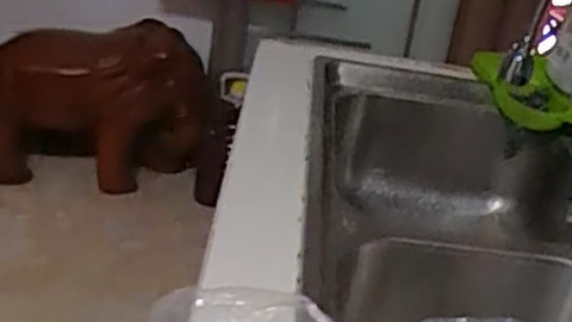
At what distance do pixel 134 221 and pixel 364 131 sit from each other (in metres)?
1.165

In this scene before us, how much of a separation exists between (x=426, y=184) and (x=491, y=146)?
120 mm

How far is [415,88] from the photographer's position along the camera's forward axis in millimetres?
1214

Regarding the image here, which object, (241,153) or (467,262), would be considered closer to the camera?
(467,262)

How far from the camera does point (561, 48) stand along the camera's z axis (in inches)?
46.26

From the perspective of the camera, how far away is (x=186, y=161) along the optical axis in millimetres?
2367

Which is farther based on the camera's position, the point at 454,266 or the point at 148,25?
the point at 148,25

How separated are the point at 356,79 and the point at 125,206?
1.238 metres

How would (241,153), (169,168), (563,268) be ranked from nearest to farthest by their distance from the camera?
(563,268)
(241,153)
(169,168)

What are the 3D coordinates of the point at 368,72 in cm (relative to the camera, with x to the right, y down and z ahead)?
(12.6, -13.4, 123.1)

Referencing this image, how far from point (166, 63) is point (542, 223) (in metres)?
1.281

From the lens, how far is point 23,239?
221.3 cm

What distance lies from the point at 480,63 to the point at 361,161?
24.7 centimetres

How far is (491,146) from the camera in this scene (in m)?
1.200

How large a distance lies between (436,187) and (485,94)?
16.4 cm

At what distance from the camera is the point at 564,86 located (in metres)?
1.197

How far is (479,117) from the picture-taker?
119.6 centimetres

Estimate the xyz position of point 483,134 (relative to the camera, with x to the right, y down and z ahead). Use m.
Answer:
(0.296, -0.039, 1.201)

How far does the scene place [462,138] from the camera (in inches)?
47.74

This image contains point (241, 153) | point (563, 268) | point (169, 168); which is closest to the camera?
point (563, 268)

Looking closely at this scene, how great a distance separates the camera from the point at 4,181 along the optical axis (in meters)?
2.464

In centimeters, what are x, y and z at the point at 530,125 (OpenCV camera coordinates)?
(36.0, -5.0, 116.9)
